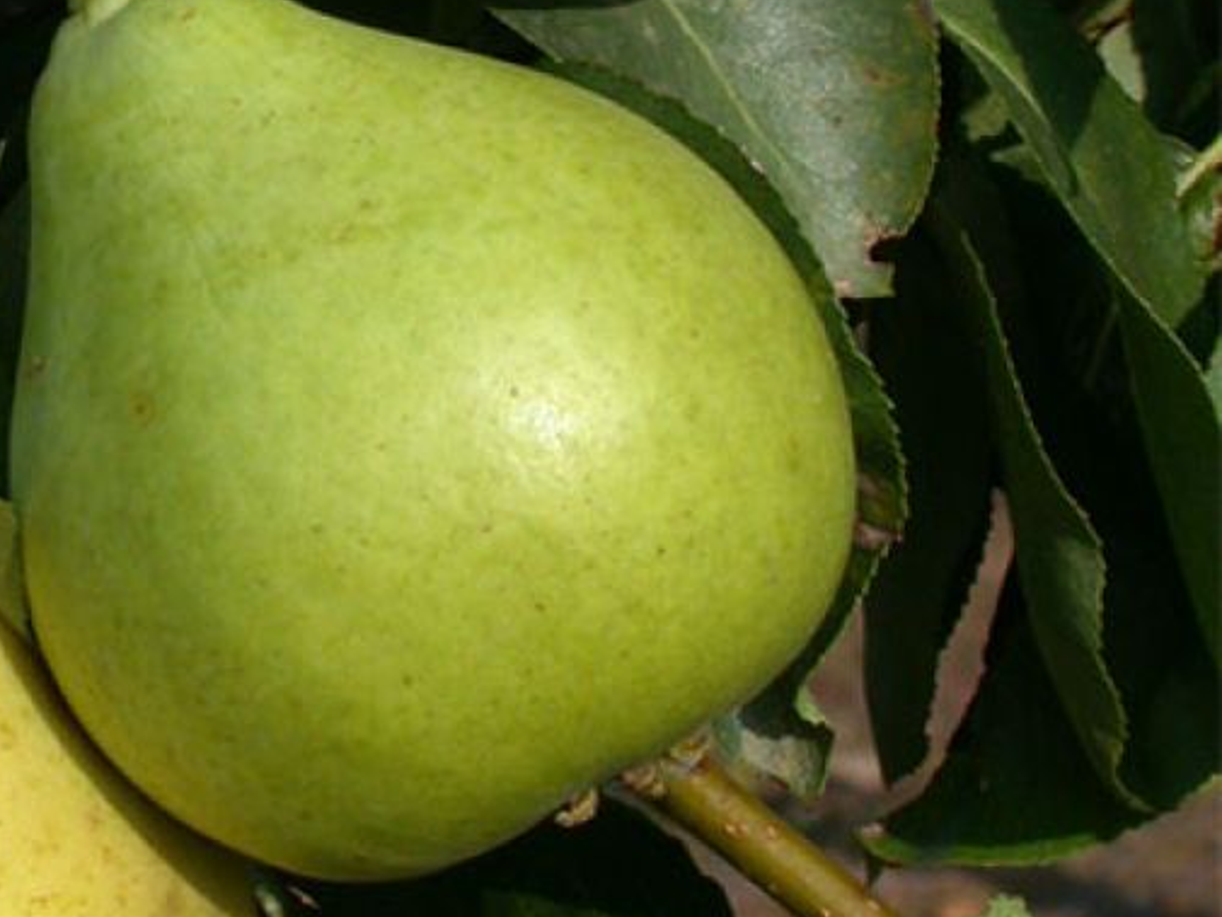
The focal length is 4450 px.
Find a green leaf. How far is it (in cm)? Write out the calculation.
Position in the image: (1044, 523)
Edges: (952, 214), (1131, 804)
Span in the image = √((1131 − 952)² + (804 − 214)²) = 617 px
True span ≈ 5.5 cm
Distance from the camera = focal length × true span / span in the image = 4450 × 5.5 / 617 = 39.7 cm
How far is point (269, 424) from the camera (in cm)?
33.9
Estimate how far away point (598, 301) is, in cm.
34.2
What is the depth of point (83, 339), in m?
0.352
